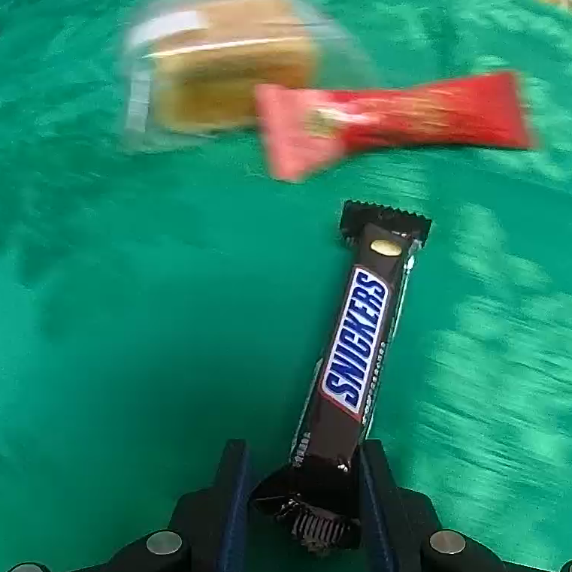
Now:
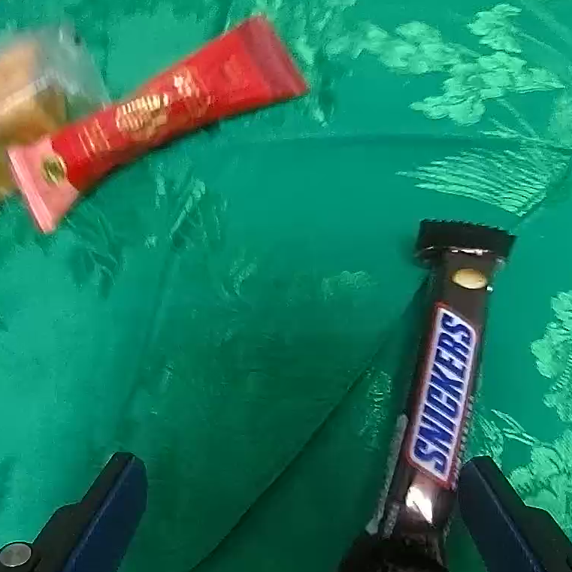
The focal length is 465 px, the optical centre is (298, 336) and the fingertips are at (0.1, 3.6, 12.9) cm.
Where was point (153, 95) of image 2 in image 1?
[430, 97]
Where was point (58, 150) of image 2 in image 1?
[328, 106]
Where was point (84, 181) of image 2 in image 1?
[344, 147]
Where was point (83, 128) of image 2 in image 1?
[358, 97]
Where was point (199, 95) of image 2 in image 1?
[472, 115]
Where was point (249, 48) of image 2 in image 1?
[509, 94]
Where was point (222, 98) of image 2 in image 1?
[485, 126]
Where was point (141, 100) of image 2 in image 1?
[418, 97]
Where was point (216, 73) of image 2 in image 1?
[484, 102]
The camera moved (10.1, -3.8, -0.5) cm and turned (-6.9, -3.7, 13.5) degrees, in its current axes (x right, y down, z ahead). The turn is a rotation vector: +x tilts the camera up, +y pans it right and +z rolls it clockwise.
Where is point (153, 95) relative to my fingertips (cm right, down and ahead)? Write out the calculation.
Same point in image 1: (430, 97)
Lens distortion: too large to triangulate
Estimated depth ≈ 16.7 cm
Right of the camera ≈ -6.0 cm
Down from the camera ≈ -10.0 cm
From the fingertips = (right, down, depth) - fingertips = (-6.0, -10.0, 16.7) - (0.1, 3.6, 12.9) = (-6.1, -13.6, 3.8) cm
Between the fingers? no
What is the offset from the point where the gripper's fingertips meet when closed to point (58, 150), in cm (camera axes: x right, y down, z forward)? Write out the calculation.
Same point in image 1: (328, 106)
Lens distortion: too large to triangulate
Estimated depth ≈ 16.8 cm
Right of the camera ≈ -10.3 cm
Down from the camera ≈ -7.9 cm
From the fingertips = (right, down, depth) - fingertips = (-10.3, -7.9, 16.8) - (0.1, 3.6, 12.9) = (-10.4, -11.5, 3.9) cm
Between the fingers? no
